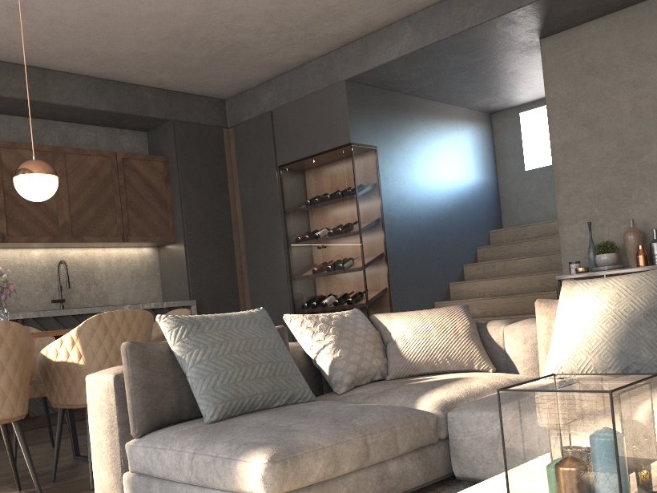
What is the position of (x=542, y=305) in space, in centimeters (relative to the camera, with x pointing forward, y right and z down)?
(316, 96, 27)

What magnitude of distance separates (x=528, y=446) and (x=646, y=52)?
4939mm

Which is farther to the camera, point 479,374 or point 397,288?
point 397,288

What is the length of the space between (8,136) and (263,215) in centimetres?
243

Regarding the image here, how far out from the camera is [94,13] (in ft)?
17.5

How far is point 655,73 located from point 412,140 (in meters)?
2.38

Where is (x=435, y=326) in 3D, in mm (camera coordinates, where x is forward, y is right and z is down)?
(3402, 518, 388)

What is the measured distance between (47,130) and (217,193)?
1700 millimetres

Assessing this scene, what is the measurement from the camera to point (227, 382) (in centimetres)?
257

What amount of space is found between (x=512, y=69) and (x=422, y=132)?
105cm

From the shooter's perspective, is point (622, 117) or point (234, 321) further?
point (622, 117)

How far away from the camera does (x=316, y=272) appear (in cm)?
672

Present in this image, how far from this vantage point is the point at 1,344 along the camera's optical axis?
3017 mm

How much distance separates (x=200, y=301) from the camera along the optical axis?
7.06 metres

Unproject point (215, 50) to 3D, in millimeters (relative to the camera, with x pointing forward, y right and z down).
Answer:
(6260, -970, -1685)

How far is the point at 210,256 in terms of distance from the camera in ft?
23.7

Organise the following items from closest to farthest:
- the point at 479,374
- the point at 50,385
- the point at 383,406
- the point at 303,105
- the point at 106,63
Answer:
the point at 383,406 < the point at 479,374 < the point at 50,385 < the point at 106,63 < the point at 303,105

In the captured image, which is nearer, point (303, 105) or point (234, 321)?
point (234, 321)

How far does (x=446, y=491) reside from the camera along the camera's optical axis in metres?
2.58

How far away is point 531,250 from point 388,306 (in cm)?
172

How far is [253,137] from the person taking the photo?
7.32m

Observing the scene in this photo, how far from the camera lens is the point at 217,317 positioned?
2.81 meters

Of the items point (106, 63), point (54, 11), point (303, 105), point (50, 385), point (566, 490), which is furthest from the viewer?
point (303, 105)
